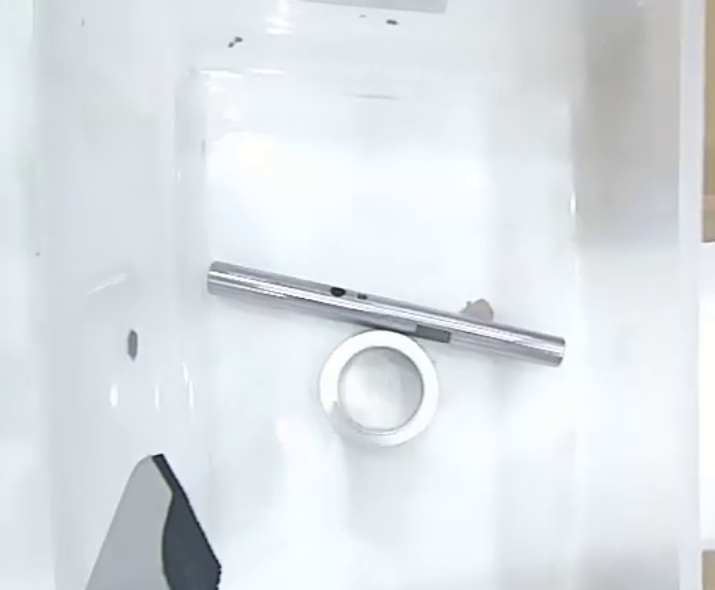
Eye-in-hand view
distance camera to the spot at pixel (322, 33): 29.7 centimetres
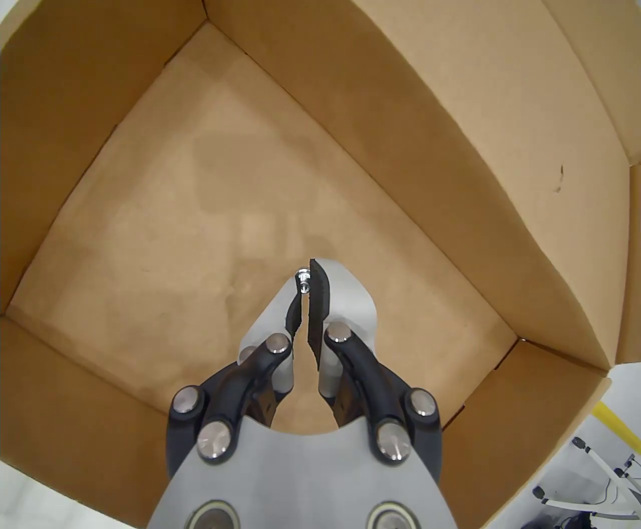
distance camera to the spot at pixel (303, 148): 14.1 centimetres
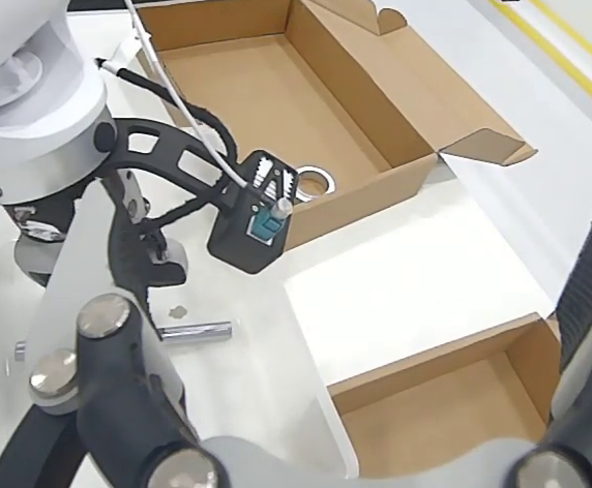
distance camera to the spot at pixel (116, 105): 55.3 centimetres
